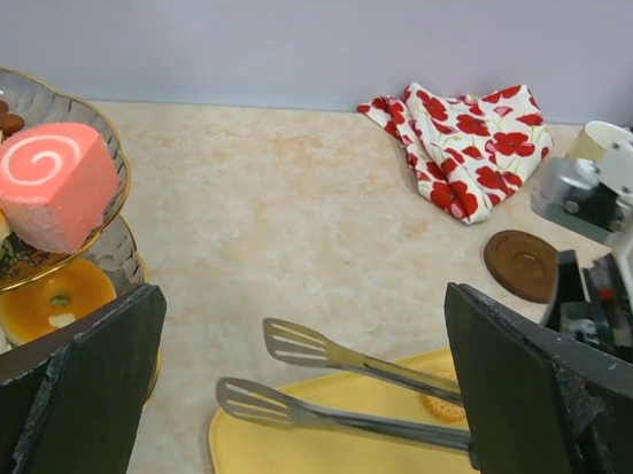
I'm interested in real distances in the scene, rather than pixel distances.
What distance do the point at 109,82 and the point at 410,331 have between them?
1.769 ft

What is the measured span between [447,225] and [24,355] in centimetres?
60.4

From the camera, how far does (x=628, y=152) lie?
20.9cm

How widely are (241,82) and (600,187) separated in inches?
24.12

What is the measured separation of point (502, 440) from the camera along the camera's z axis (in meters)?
0.109

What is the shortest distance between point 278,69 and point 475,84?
33.8 centimetres

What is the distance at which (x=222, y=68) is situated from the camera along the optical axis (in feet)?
2.370

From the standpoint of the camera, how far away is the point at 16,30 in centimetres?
62.1

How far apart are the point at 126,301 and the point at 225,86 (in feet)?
2.212

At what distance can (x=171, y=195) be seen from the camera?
0.586 meters

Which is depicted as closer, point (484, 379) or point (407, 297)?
point (484, 379)

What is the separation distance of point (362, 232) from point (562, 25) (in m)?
0.502

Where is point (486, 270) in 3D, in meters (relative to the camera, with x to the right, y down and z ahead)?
(0.205, 0.040, 0.607)

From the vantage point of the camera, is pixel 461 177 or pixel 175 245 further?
pixel 461 177

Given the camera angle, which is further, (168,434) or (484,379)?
(168,434)

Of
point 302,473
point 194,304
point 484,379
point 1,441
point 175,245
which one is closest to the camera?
point 1,441

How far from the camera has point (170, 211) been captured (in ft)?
1.863

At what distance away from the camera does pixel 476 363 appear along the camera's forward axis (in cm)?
12.5

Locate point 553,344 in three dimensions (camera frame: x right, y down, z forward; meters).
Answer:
(0.046, 0.021, 0.098)

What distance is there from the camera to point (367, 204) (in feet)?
2.121

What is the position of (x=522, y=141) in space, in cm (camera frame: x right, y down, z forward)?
(31.8, -14.8, 77.3)

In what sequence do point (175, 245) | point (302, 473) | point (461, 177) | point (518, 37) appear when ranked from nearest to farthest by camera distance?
1. point (302, 473)
2. point (175, 245)
3. point (461, 177)
4. point (518, 37)

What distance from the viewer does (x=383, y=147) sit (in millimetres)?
744
